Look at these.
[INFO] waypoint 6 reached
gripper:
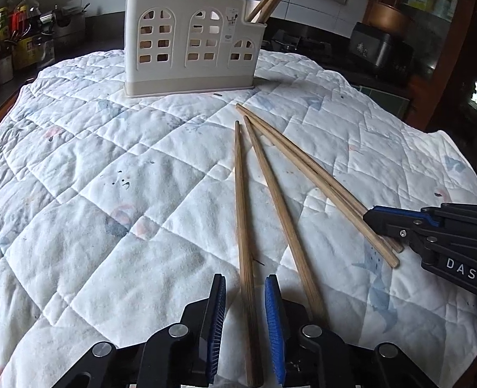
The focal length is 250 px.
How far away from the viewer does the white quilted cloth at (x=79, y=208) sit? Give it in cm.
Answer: About 15.2 centimeters.
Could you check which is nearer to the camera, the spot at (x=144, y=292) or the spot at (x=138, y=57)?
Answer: The spot at (x=144, y=292).
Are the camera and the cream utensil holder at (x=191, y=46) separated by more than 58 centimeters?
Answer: No.
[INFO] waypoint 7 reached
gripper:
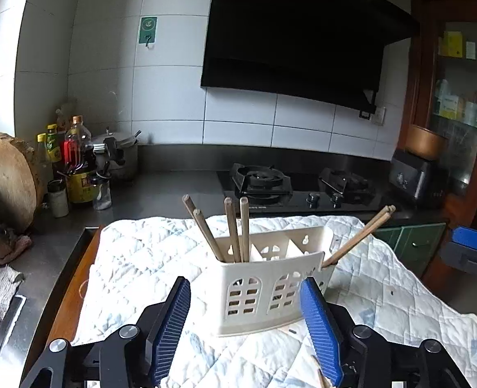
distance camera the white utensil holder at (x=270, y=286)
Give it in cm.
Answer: About 30.6 centimeters.
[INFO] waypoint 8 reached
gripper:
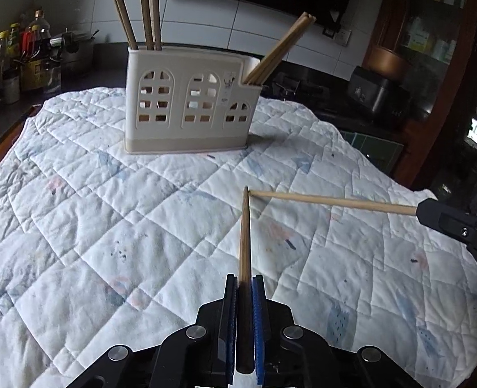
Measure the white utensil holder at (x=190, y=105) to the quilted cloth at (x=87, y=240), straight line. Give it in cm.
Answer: About 21.0 centimeters.
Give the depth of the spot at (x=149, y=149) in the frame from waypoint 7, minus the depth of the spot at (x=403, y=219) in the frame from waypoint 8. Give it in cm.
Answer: 71.1 centimeters.
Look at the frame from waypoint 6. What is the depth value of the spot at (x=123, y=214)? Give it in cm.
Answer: About 15.4 centimeters.
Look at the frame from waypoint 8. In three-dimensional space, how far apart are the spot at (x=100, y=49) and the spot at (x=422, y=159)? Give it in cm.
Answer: About 158.0 centimeters.
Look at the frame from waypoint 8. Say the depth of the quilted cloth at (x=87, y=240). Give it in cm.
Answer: About 19.4 centimeters.
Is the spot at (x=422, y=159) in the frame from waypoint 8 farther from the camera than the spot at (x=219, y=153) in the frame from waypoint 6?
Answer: Yes.
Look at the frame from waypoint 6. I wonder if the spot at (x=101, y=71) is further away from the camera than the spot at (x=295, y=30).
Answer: No.
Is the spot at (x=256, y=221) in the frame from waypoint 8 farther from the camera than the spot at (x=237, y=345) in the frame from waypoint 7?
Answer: No.
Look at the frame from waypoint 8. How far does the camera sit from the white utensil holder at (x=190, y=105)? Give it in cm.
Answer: About 31.4 centimeters.
